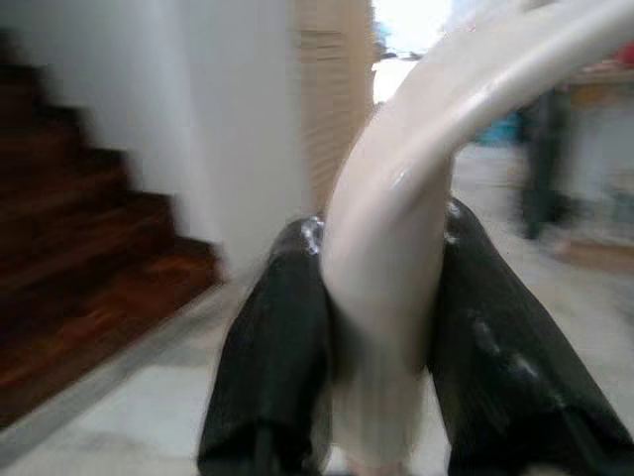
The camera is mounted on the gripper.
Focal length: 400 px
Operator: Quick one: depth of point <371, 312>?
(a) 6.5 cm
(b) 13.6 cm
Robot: (a)
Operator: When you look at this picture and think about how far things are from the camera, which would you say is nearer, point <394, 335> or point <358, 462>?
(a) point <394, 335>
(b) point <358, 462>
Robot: (a)
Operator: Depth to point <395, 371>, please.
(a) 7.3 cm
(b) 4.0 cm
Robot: (a)
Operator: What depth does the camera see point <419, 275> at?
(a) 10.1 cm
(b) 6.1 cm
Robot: (b)
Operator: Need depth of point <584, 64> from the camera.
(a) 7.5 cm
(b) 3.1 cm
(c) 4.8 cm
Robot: (a)
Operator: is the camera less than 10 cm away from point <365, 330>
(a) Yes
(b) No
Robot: (a)
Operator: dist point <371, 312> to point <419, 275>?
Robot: 1.0 cm
